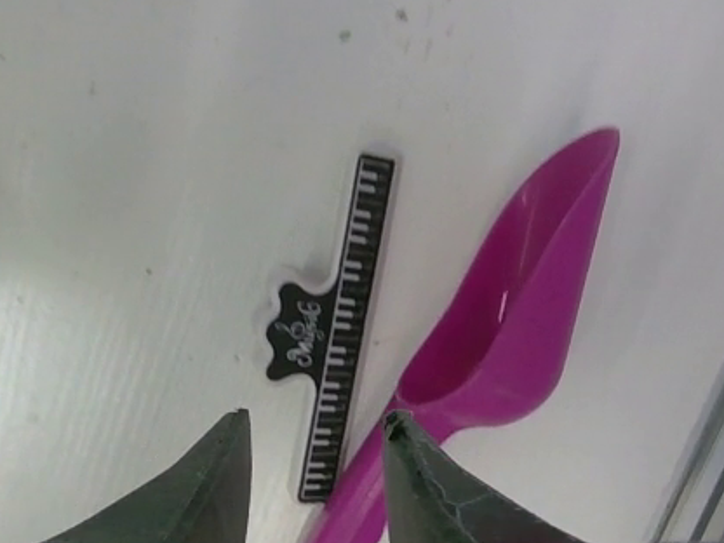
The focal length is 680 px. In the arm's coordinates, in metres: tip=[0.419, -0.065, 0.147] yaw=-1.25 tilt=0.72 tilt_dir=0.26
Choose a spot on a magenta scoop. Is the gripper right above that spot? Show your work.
Magenta scoop: at (489, 362)
Going straight down, the gripper lands at: (302, 339)
Gap right in the picture: about 0.062 m
Gap up in the picture: about -0.001 m
Picture right, in the arm's axes = (cos(yaw), sin(yaw)) = (cos(-1.25), sin(-1.25)) = (0.315, -0.949)
Picture up, in the arm's axes = (-sin(yaw), cos(yaw)) = (0.949, 0.315)
Move = gap right * picture right + gap up * picture up = 0.062 * (0.315, -0.949) + (-0.001) * (0.949, 0.315) = (0.019, -0.059) m
Target = tip + move = (0.419, -0.065) + (0.019, -0.059) = (0.438, -0.124) m
Length of the move = sqrt(0.019^2 + (-0.059)^2) = 0.062 m
Lined up (within 0.02 m)? 0.062 >= 0.02, so no
